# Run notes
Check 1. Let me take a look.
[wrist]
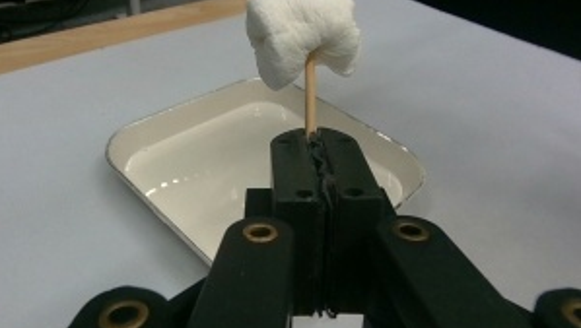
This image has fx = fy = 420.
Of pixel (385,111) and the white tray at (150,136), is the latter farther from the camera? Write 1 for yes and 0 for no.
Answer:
0
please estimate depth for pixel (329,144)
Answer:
I'd estimate 10.2 cm.
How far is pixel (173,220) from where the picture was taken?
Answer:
Its depth is about 22.4 cm.
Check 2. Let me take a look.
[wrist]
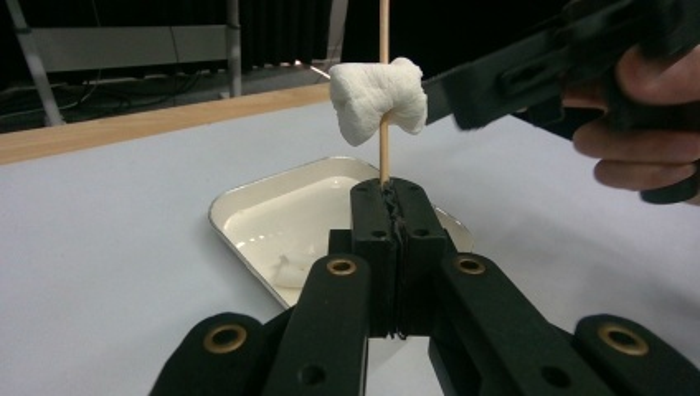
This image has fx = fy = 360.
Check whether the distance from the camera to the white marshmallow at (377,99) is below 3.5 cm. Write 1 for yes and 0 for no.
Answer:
0
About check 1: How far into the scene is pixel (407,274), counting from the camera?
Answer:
6.3 cm or so.
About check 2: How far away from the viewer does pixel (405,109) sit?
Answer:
Looks like 9.0 cm.
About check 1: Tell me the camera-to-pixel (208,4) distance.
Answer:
Roughly 51.9 cm from the viewpoint.
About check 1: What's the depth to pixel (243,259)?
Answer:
I'd estimate 6.6 cm.
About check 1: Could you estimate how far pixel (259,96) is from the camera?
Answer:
I'd estimate 32.1 cm.
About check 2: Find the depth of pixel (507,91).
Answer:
13.8 cm, roughly.
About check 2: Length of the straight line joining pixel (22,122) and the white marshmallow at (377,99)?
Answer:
~190.0 cm
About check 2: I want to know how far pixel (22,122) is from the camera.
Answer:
Somewhere near 142.5 cm.
